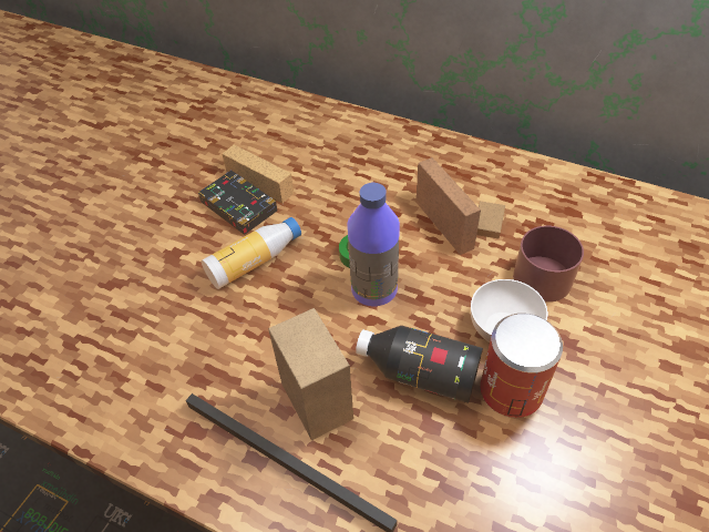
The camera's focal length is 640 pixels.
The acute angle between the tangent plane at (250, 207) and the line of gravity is 90 degrees.
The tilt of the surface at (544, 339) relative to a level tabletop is 0 degrees.
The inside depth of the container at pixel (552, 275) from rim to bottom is 0.06 metres.
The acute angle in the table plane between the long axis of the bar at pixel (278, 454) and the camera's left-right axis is 32 degrees.
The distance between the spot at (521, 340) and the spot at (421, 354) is 0.11 metres.
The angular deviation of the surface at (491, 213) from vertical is 90 degrees.
